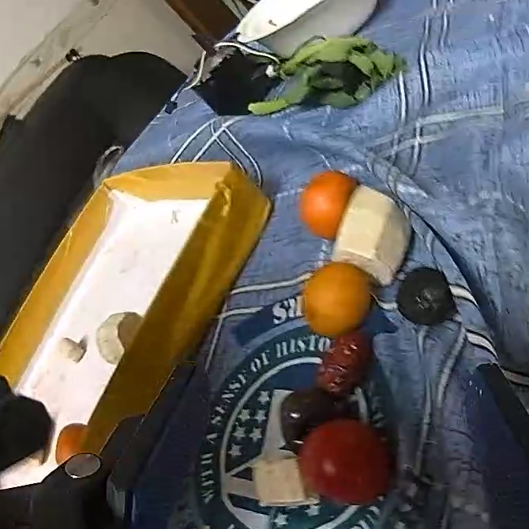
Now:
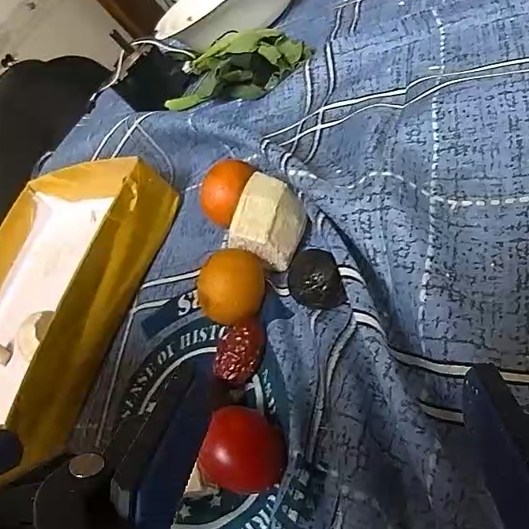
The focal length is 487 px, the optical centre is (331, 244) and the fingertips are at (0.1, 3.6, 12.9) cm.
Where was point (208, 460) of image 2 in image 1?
[316, 471]
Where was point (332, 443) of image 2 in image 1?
[440, 457]
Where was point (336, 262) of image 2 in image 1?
[447, 281]
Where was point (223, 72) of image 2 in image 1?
[314, 79]
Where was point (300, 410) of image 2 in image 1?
[408, 424]
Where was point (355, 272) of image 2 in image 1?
[467, 293]
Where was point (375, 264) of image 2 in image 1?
[485, 284]
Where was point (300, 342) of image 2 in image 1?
[406, 356]
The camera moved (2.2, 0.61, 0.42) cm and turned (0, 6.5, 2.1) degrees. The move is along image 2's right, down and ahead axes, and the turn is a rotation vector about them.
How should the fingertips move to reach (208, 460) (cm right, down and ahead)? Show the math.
In image 1: (316, 471)
Lens distortion: too large to triangulate
Depth ≈ 15.0 cm
Right of the camera ≈ -4.2 cm
Down from the camera ≈ 7.4 cm
Offset = (right, down, depth) - fingertips = (-4.2, 7.4, 15.0) - (0.1, 3.6, 12.9) = (-4.3, 3.8, 2.1) cm
Would closing now pinch that exact spot? no
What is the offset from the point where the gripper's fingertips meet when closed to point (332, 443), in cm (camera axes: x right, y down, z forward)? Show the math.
In image 1: (440, 457)
Lens distortion: too large to triangulate
Depth ≈ 14.4 cm
Right of the camera ≈ 0.0 cm
Down from the camera ≈ 6.3 cm
Offset = (right, down, depth) - fingertips = (0.0, 6.3, 14.4) - (0.1, 3.6, 12.9) = (-0.1, 2.7, 1.5) cm
Would closing now pinch that exact spot? no
